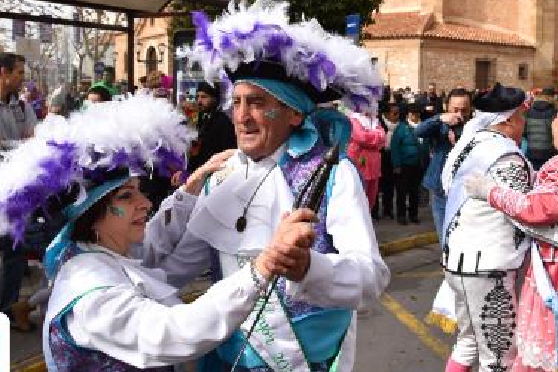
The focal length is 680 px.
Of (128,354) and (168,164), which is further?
(168,164)

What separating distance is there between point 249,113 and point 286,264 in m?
0.81

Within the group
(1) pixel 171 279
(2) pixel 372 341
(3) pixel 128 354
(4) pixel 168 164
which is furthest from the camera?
(2) pixel 372 341

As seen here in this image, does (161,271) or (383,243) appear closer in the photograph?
(161,271)

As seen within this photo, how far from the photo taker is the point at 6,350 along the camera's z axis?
2532 mm

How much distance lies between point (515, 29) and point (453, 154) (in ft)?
104

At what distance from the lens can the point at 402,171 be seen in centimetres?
1059

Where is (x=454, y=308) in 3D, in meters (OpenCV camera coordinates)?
(1.05, 0.73, 4.05)

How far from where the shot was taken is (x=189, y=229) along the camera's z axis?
2.45m

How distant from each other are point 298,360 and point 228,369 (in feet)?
1.06

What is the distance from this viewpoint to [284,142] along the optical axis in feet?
7.88

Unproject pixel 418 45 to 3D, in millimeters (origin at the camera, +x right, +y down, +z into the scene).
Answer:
(6104, -6137, 29266)

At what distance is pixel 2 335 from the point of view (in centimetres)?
255

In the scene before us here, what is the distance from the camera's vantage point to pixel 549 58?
106 feet

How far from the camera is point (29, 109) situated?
21.3ft

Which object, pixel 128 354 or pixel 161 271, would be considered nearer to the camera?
pixel 128 354

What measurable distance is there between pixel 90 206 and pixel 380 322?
4498 millimetres

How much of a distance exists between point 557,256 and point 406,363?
6.58ft

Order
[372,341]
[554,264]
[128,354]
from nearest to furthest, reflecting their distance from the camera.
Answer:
[128,354] → [554,264] → [372,341]

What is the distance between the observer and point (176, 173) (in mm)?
2258

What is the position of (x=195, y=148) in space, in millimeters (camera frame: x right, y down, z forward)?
(-784, -360, 6480)

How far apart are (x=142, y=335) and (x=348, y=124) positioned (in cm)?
107

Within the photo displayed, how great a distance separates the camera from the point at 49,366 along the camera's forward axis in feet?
6.62
